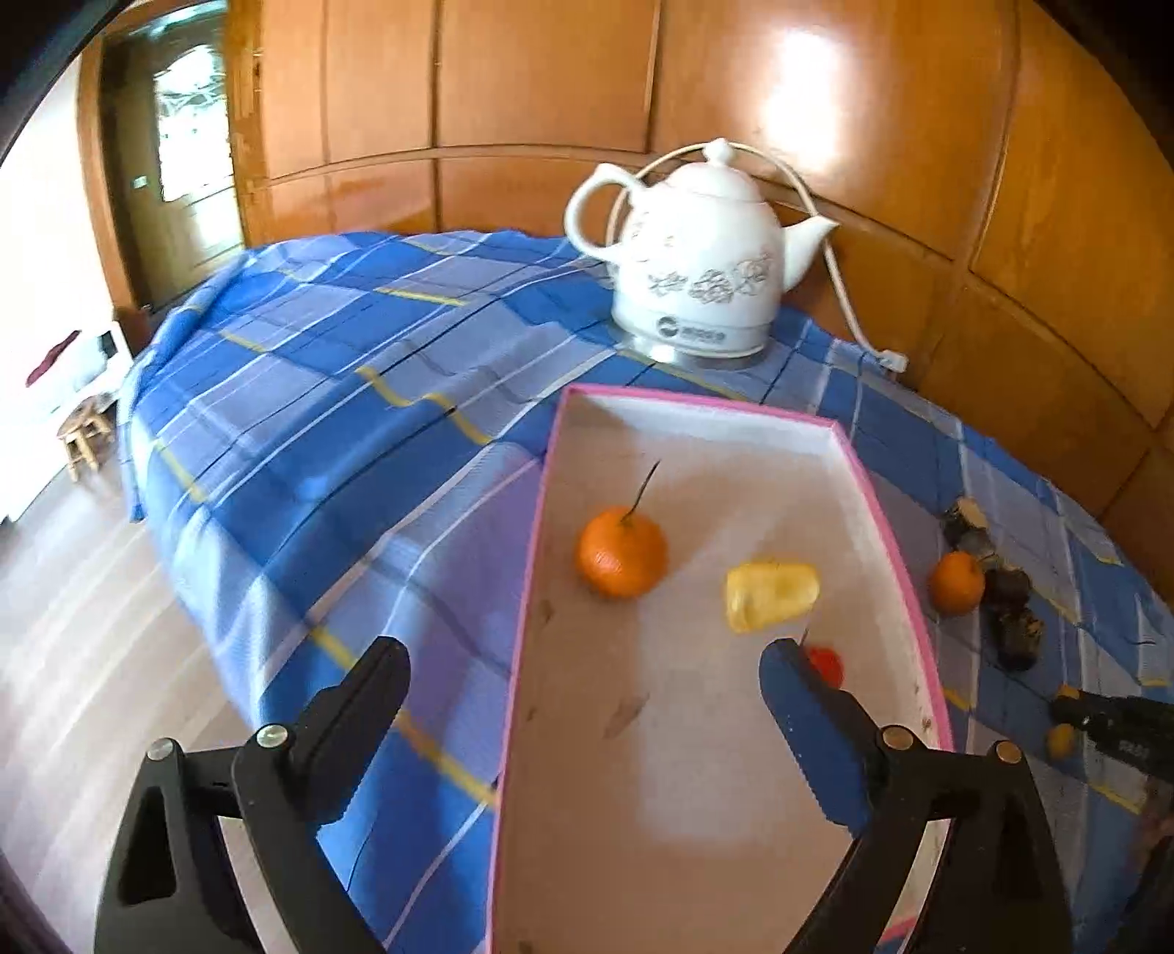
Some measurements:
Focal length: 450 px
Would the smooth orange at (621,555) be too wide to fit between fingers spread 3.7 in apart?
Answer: Nope
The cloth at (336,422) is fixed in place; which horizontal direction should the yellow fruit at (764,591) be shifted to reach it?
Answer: Left
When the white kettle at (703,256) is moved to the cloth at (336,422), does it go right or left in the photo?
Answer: Left
